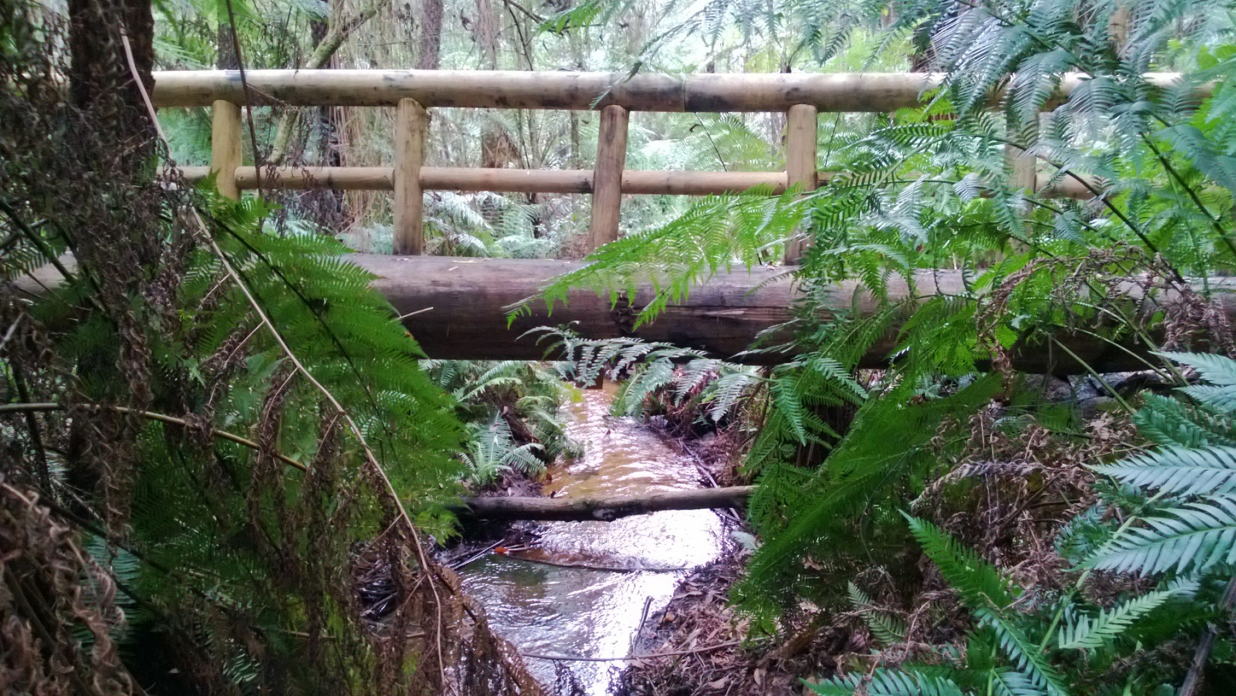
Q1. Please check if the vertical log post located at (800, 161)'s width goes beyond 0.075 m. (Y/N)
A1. Y

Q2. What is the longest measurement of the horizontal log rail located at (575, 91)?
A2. 5.80 m

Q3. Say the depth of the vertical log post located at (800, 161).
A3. 4.74 m

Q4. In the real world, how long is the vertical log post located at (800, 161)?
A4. 0.90 m

